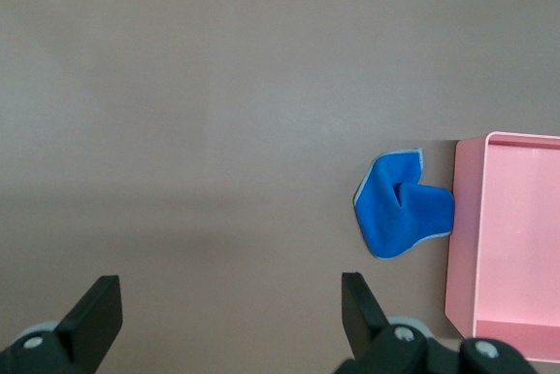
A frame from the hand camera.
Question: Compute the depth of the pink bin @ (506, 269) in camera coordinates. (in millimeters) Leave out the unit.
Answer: 628

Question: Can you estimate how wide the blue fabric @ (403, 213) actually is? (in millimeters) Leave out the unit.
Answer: 138

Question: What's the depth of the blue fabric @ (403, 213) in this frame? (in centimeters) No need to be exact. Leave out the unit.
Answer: 62

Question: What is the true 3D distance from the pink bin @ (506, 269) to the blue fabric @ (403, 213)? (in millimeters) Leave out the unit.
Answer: 203

